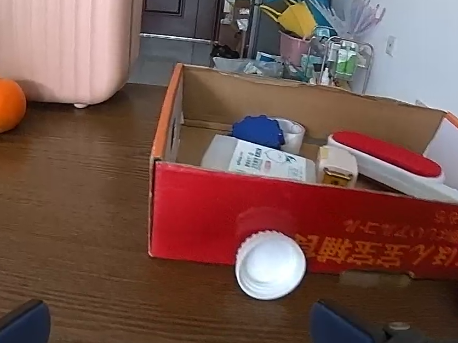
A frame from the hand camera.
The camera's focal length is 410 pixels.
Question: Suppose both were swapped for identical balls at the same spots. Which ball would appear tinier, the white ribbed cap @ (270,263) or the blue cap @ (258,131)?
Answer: The blue cap.

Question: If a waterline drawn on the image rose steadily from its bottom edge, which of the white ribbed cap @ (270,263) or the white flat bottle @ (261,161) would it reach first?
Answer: The white ribbed cap.

